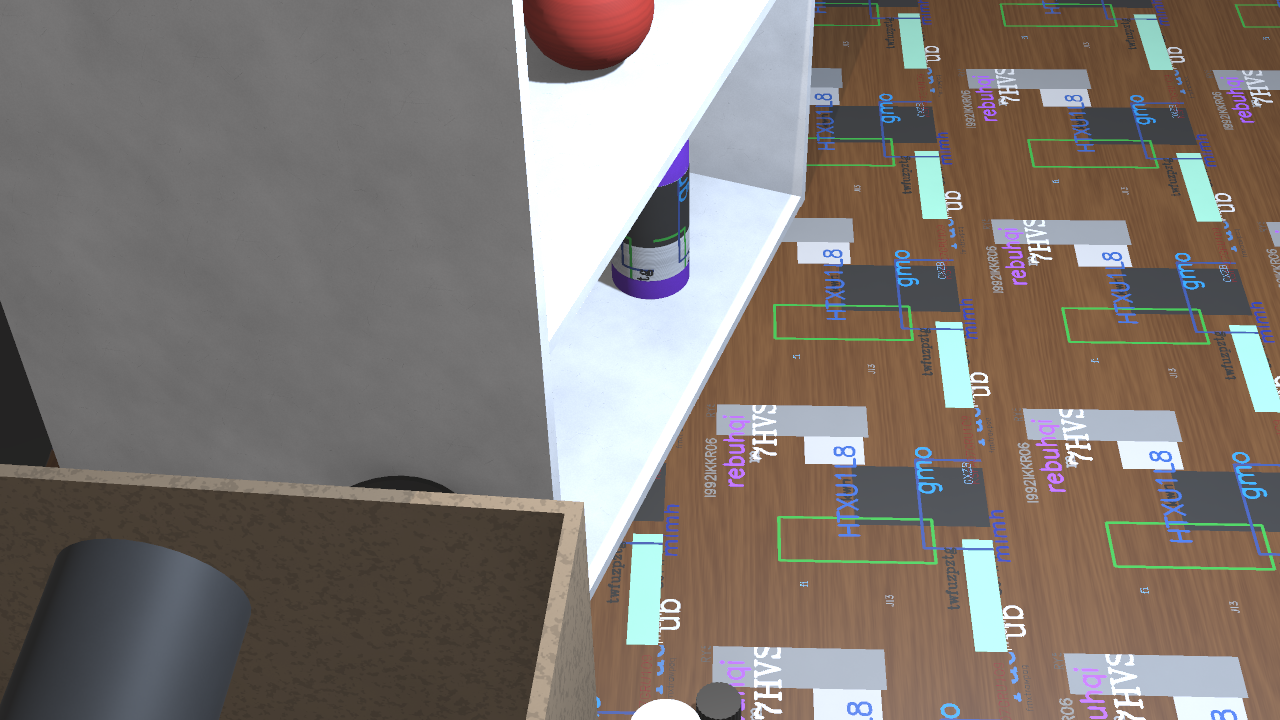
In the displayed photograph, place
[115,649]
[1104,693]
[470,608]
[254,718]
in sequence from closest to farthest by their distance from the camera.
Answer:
[115,649] → [470,608] → [254,718] → [1104,693]

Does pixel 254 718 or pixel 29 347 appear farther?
pixel 29 347

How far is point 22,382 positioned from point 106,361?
1674 millimetres

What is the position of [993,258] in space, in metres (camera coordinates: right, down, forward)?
(0.229, -0.066, 1.137)

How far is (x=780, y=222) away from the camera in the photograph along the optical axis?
1.156 metres

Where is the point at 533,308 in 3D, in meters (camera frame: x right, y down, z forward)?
(-0.046, -0.022, 0.753)

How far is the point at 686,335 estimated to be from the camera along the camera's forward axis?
1.076 m

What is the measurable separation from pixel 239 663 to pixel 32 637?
0.467ft

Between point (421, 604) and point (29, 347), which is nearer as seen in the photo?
point (421, 604)

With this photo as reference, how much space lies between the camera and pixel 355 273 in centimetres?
78.2

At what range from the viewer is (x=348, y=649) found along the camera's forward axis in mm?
757

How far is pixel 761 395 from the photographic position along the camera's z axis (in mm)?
1048

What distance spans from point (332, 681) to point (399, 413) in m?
0.133

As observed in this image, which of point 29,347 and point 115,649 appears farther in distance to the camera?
point 29,347

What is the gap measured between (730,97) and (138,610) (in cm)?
62.0

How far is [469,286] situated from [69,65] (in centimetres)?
20.0

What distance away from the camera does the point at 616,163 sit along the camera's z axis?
0.874 meters

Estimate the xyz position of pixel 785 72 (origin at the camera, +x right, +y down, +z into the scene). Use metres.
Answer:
(0.093, -0.183, 1.116)

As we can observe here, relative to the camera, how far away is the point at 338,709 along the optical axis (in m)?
0.788

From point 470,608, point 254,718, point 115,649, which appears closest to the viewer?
point 115,649

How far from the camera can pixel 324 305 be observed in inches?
31.68

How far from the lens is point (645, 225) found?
1.062 metres

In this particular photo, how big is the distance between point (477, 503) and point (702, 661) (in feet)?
0.841
